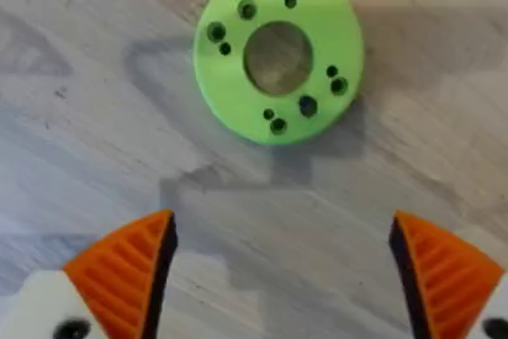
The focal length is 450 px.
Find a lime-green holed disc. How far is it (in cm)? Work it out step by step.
Location: (274, 118)
Endpoints: (196, 72), (361, 72)
Apparent size = 361 - 196 = 165 px
Actual size ≈ 8.7 cm
Distance = focal length × actual size / apparent size = 450 × 8.7 / 165 = 23.7 cm
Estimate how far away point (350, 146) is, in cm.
27.1
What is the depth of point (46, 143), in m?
0.266
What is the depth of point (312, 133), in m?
0.248
